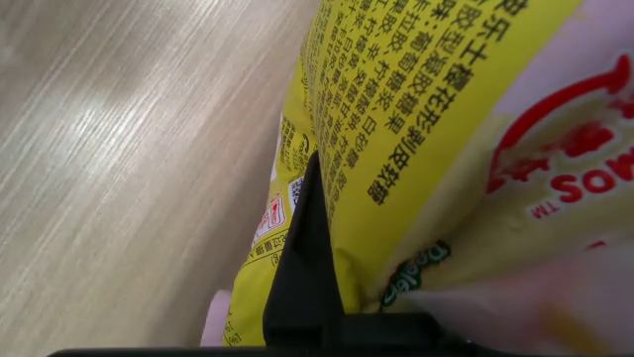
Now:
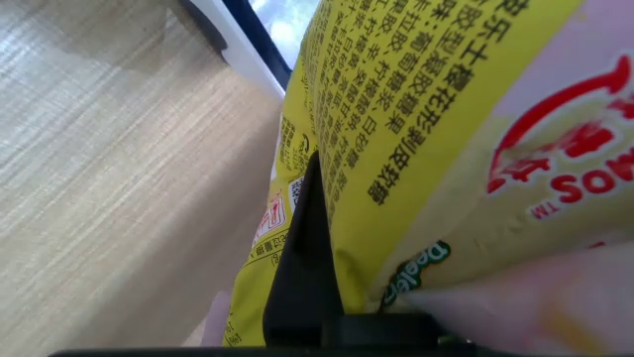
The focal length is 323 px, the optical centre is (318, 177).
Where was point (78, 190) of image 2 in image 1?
[221, 71]
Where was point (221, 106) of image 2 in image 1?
[293, 15]
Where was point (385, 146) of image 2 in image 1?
moved
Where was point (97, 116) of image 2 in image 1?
[226, 15]
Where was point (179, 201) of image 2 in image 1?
[280, 95]
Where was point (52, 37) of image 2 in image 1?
out of view
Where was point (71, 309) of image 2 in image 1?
[226, 178]
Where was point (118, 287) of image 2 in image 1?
[251, 167]
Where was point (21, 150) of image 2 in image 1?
[194, 34]
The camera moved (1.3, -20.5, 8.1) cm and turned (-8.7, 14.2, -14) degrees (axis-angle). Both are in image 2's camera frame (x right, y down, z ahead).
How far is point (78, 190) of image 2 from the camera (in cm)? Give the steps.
Same point in image 1: (221, 71)
Lens distortion: small
With the camera's turn undone = (221, 71) rotated by (8.7, -14.2, 14) degrees = (156, -38)
Parallax in y = -38 − 190 = -228 px
Pixels from centre = -38 − 177 = -215 px
Depth = (focal length × move down − pixels from centre × move ahead) / parallax = (323 × (-20.5) − (-215) × 8.1) / (-228) = (-6621.5 − (-1741.5)) / (-228) = -4880 / (-228) = 21.4 cm
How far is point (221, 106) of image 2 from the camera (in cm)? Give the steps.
Same point in image 1: (293, 15)
Lens distortion: small
With the camera's turn undone = (293, 15) rotated by (8.7, -14.2, 14) degrees = (256, -72)
Parallax in y = -72 − 106 = -178 px
Pixels from centre = -72 − 177 = -249 px
Depth = (focal length × move down − pixels from centre × move ahead) / parallax = (323 × (-20.5) − (-249) × 8.1) / (-178) = (-6621.5 − (-2016.9)) / (-178) = -4604.6 / (-178) = 25.9 cm
